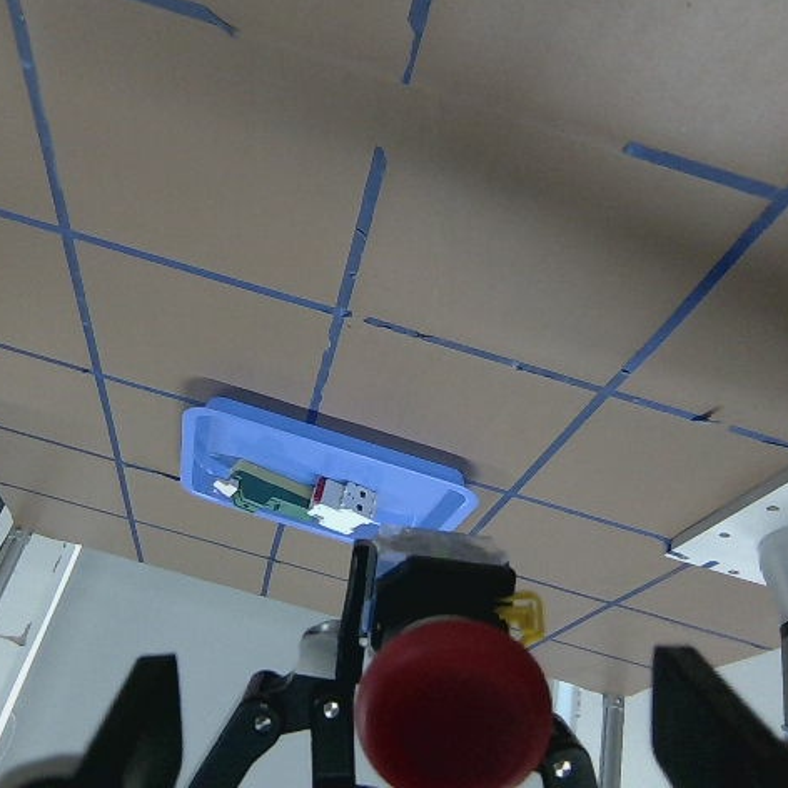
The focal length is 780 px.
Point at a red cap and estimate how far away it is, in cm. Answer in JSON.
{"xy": [453, 705], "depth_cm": 15.3}
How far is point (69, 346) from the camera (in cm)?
81.4
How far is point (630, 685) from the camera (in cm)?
140.0
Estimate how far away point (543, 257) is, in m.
0.55
